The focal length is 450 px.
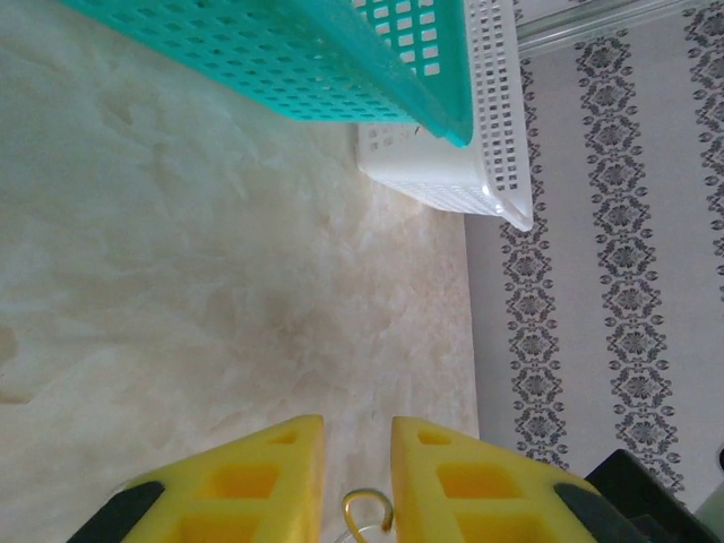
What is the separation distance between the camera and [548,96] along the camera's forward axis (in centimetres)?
68.5

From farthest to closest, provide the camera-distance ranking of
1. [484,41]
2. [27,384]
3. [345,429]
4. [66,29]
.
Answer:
1. [484,41]
2. [345,429]
3. [66,29]
4. [27,384]

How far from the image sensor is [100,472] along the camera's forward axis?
15.7 centimetres

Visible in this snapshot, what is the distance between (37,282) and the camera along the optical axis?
144mm

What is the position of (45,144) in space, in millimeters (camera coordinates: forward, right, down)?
(150, -106, -45)

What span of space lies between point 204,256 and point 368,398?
18.5 cm

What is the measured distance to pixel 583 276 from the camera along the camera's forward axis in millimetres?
642

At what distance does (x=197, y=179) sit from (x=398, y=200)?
253mm

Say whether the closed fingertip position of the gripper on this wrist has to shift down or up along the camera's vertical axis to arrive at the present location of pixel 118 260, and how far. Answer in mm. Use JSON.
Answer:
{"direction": "up", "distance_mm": 40}

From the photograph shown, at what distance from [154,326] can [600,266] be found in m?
0.626

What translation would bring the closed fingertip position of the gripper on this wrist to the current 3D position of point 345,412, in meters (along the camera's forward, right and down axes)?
(0.214, -0.007, 0.061)

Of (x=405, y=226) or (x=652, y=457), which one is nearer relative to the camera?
(x=405, y=226)

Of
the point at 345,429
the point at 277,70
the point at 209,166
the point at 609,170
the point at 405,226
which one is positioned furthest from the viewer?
the point at 609,170

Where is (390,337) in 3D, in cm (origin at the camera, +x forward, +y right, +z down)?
(38.6, 3.1, 5.4)

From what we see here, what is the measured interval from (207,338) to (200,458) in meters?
0.140

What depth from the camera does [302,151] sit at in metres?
0.291

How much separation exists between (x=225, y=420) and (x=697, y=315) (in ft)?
2.048

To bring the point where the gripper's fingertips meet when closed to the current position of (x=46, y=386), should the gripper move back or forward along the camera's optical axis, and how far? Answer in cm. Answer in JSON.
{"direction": "forward", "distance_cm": 5.0}

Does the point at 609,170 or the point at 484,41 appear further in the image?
the point at 609,170

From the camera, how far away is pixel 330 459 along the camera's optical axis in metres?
0.287

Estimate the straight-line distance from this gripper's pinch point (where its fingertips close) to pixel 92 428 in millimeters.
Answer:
114

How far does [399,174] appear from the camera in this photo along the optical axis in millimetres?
335

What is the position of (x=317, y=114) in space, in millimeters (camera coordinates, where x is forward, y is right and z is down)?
(252, -21, -91)

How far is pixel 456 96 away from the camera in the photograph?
0.255m

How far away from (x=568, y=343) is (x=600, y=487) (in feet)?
1.742

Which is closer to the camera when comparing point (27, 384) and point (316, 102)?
point (27, 384)

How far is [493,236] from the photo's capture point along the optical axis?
2.321 ft
